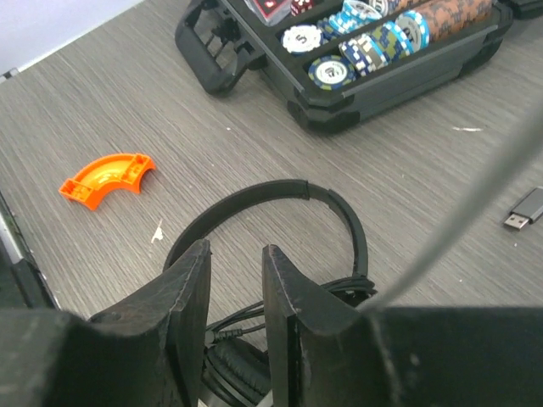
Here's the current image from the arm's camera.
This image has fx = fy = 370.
### On the image's horizontal axis, does the black headphones fall left or right of the USB plug?
Left.

### Judging by the image, which way, down or up, should the black headphones go to reach the USB plug?
Up.

